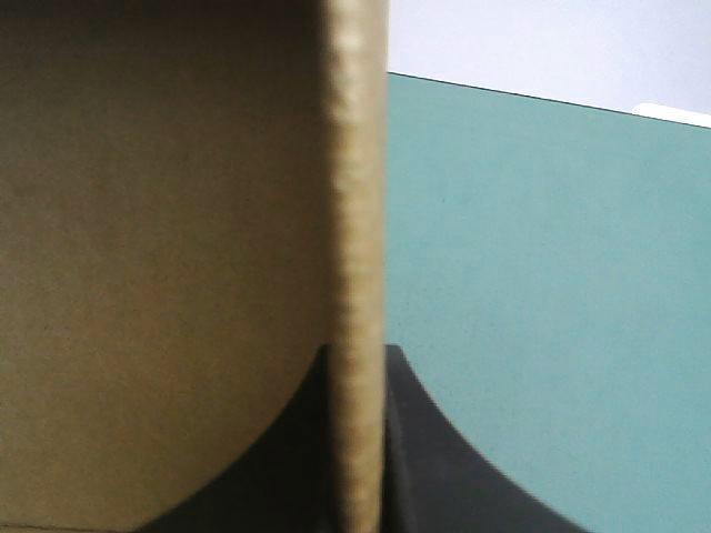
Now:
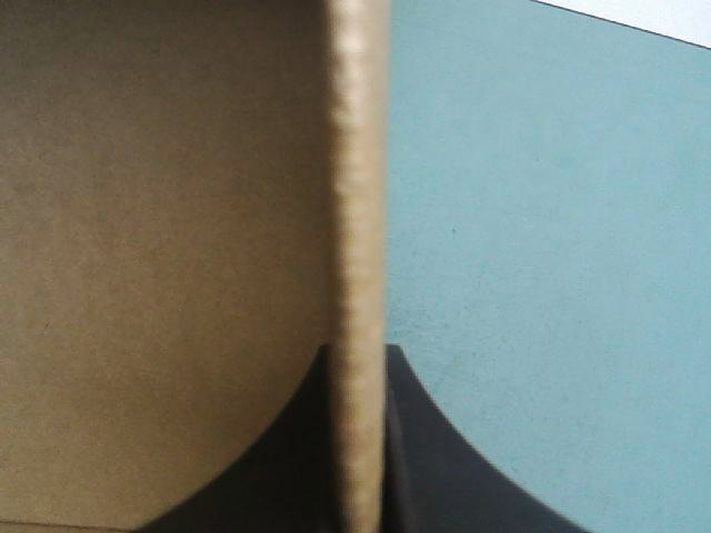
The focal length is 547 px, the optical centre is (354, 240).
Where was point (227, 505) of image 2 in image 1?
on the gripper
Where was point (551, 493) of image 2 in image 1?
hidden
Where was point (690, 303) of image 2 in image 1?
[577, 301]
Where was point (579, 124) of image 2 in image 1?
[473, 171]
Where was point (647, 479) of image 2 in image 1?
[561, 448]
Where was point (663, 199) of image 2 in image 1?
[545, 222]
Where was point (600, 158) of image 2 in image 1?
[492, 195]
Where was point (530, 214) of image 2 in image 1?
[443, 244]
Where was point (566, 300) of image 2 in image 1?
[479, 309]
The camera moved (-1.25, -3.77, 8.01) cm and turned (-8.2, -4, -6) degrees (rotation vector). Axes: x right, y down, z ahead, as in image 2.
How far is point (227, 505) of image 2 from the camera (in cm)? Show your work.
Same point in image 1: it moves with the camera, so can't triangulate
Depth ≈ 6.4 cm
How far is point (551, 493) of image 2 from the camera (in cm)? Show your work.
Same point in image 1: hidden, so can't triangulate
Depth ≈ 35.6 cm
